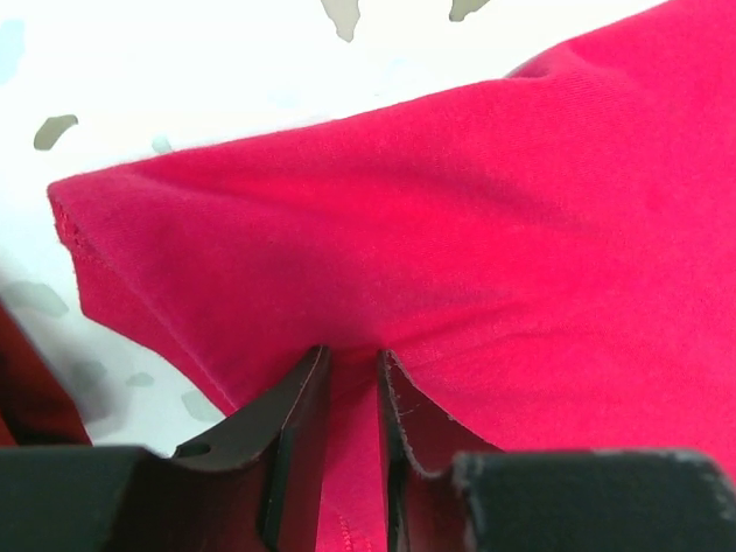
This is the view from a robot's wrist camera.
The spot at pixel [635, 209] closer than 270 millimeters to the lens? yes
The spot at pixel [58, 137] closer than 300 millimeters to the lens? yes
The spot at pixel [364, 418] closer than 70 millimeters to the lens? no
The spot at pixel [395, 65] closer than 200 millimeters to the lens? yes
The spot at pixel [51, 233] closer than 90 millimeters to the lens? no
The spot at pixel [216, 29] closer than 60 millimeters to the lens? no
